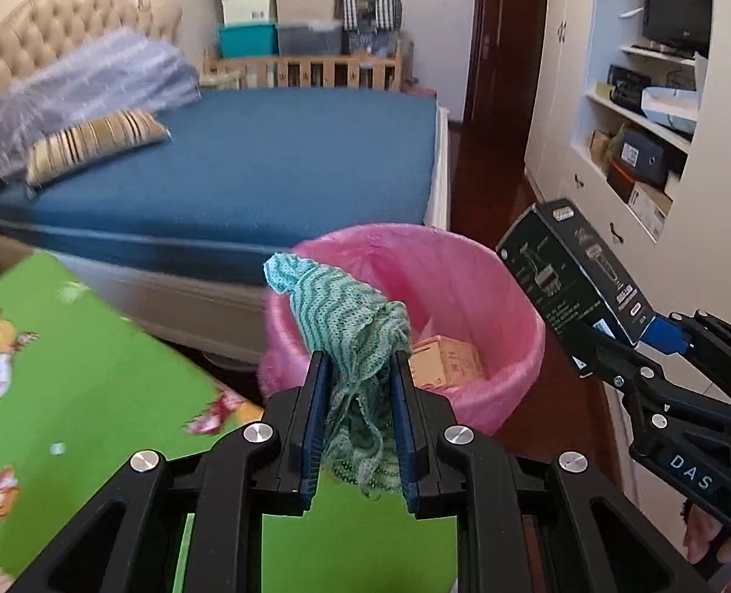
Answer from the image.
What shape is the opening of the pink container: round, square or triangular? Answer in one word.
Round
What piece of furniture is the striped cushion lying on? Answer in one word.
Bed
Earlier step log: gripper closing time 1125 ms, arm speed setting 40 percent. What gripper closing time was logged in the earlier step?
The logged gripper closing time was 1125 ms.
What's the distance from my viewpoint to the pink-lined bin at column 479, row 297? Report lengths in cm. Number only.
38.6
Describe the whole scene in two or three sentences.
A black gripper holds a green knitted cloth in front of a pink container with a cardboard box inside, while a second gripper at the right holds a dark printed box. A bright green surface with cartoon-like prints is at the lower left. Behind are a bed with a blue mattress, storage boxes, a dark wooden door and white cabinets with shelves.
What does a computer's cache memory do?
Cache memory keeps frequently used data close to the processor so it can be accessed faster.
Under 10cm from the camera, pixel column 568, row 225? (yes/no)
No.
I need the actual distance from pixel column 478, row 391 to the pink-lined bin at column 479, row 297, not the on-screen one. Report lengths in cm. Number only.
17.2
